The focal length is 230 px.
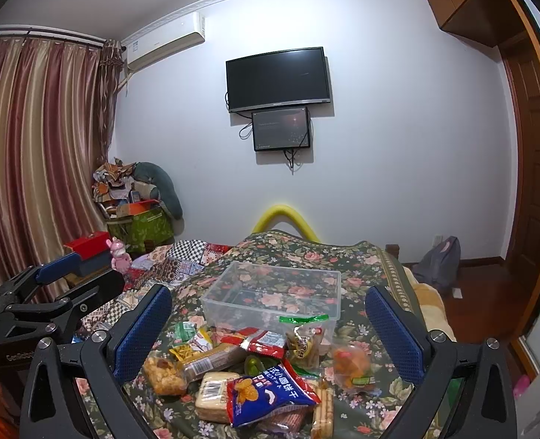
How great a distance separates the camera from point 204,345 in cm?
34.5

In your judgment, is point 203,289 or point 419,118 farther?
point 419,118

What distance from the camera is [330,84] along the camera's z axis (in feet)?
4.48

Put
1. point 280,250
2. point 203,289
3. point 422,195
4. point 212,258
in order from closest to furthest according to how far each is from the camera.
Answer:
point 203,289 → point 280,250 → point 212,258 → point 422,195

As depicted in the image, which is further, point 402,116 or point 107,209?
point 107,209

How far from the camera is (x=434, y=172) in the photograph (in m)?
1.34

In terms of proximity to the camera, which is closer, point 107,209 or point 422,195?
point 422,195

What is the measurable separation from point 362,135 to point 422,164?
1.618 feet

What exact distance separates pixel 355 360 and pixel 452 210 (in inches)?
67.53

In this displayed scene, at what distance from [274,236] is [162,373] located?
69.4 cm

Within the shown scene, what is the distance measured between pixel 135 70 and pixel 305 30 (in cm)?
167.6

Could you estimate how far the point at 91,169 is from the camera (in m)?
1.62

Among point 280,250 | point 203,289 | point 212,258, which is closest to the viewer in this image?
point 203,289

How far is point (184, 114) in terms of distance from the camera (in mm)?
1673

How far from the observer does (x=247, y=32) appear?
136.4cm

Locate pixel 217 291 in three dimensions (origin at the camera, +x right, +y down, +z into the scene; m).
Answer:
(-0.109, 0.150, 0.452)

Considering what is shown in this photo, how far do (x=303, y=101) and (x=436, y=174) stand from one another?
109.8cm

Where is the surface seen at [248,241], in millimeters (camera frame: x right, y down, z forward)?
(-82, 84, 872)

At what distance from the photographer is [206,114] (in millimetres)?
1635

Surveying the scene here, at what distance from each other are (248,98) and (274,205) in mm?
812

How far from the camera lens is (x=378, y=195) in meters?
1.50

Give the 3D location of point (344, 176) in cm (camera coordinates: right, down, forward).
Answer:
(52.0, -30.0, 152.9)

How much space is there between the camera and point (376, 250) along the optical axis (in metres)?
0.75
